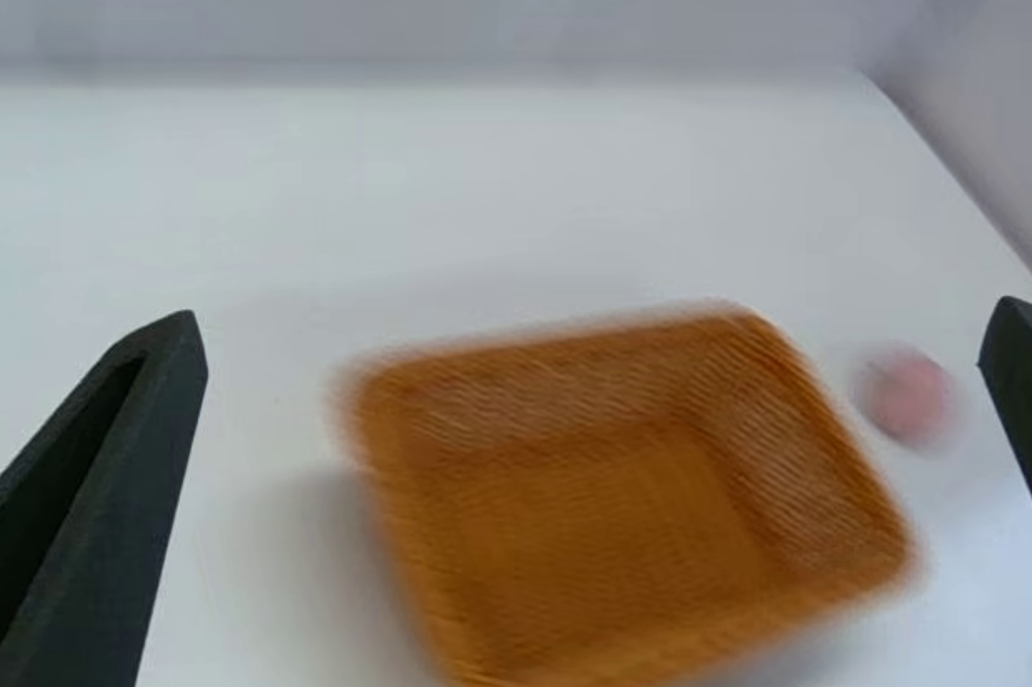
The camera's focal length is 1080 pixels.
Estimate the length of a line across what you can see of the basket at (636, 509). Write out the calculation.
Real size ≈ 18.5 cm
Edge pixels: (563, 334), (699, 670)
Size in pixels = √((699 - 563)² + (670 - 334)²) = 362 px
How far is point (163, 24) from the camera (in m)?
0.655
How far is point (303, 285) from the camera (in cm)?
63.8
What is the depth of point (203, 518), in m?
0.533
